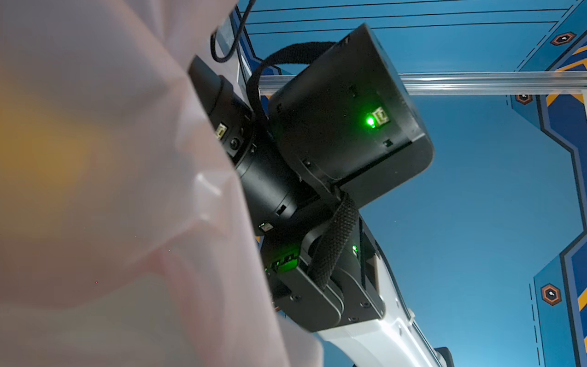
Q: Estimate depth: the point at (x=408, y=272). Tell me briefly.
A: Approximately 32.3 in.
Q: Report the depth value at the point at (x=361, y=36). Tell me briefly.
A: Maybe 5.2 in.
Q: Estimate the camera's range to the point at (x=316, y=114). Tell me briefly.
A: Depth: 5.5 in.
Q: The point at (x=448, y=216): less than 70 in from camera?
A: Yes.
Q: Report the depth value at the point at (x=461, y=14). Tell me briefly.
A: Close to 27.5 in.
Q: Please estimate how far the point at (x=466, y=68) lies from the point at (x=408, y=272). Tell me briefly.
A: Straight line: 21.8 in.
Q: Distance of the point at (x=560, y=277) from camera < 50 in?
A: Yes.
